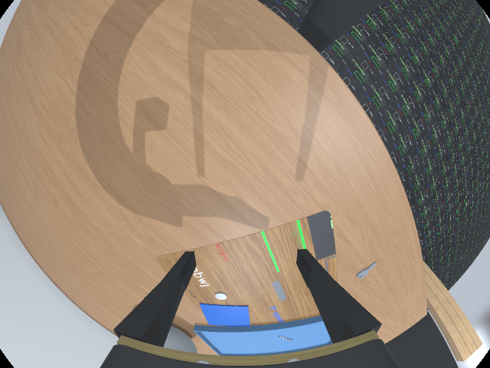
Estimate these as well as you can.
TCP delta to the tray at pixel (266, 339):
Right: 48 mm, down: 308 mm and forward: 123 mm.
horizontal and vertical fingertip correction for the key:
Right: 193 mm and down: 86 mm.
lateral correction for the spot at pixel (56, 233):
Left.
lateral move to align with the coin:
Left: 39 mm.
